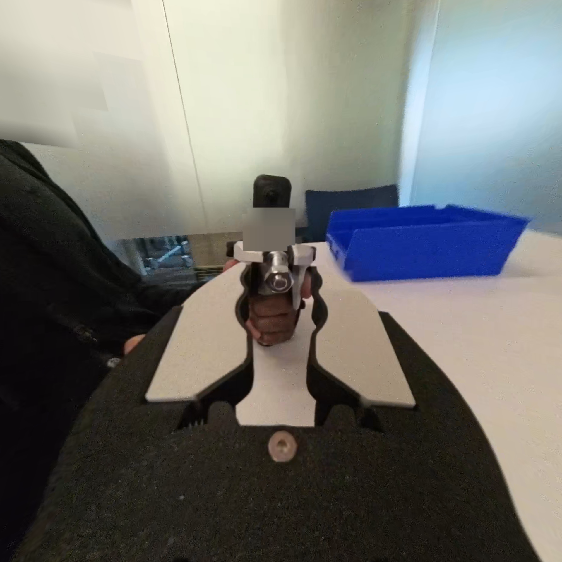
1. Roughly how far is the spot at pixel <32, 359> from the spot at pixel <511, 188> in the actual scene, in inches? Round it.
Close to 43 in.
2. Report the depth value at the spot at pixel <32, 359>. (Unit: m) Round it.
It's 0.14 m away.
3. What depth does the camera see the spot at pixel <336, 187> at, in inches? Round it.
It's about 53 in away.
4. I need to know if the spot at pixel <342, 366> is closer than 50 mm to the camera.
no
